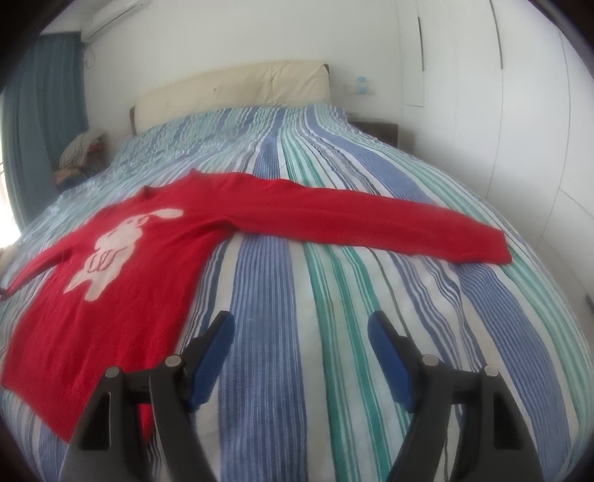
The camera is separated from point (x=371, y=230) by 23.0 centimeters.
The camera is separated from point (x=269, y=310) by 16.7 centimeters.
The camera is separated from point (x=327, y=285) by 18.5 centimeters.
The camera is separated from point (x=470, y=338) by 12.3 centimeters.
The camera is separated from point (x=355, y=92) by 145.4 centimeters.
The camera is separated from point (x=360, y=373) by 12.4 centimeters.
